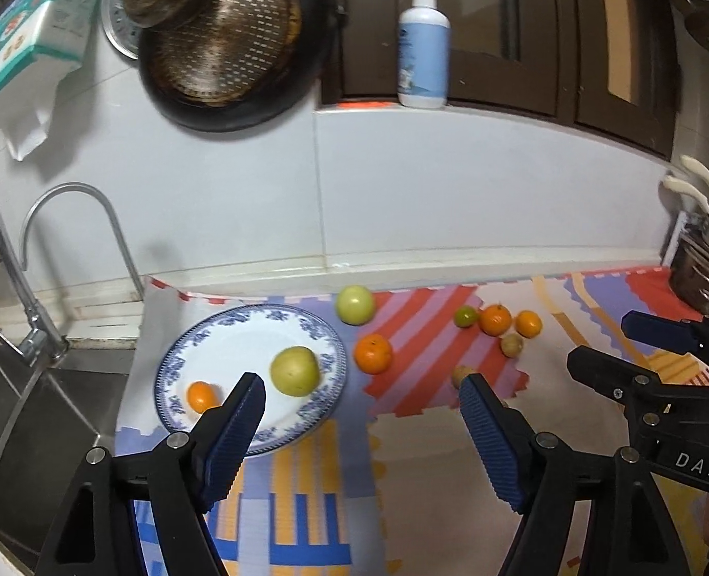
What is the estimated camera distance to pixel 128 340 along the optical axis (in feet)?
1.230

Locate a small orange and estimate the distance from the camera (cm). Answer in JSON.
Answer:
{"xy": [202, 396], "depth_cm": 26.4}

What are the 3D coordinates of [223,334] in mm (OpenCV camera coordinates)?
(-164, 57, 366)

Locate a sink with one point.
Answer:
(32, 407)

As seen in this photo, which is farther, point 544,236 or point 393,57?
point 544,236

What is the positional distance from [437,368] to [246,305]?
256 millimetres

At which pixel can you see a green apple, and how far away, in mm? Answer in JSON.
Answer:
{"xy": [355, 305], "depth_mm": 367}

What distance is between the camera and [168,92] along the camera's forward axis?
9.42 inches

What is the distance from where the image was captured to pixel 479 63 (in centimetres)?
33.0

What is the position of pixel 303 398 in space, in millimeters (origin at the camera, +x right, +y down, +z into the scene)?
(-49, 106, 287)

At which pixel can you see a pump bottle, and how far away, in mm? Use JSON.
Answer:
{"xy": [423, 45], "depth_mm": 272}

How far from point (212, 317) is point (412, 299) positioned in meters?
0.266

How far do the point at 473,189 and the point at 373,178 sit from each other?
0.424 ft

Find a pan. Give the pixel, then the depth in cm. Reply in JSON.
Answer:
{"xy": [232, 50], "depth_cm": 22.2}

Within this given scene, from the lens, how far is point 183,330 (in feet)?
1.189

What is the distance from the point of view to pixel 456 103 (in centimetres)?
36.0

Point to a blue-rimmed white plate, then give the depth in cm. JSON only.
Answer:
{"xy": [222, 337], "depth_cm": 36.4}

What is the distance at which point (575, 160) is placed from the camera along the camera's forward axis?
344mm

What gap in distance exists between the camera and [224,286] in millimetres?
405

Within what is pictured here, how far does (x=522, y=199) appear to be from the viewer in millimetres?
379

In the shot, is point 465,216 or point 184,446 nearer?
point 184,446

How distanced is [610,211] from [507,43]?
319 mm

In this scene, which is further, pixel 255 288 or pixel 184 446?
pixel 255 288
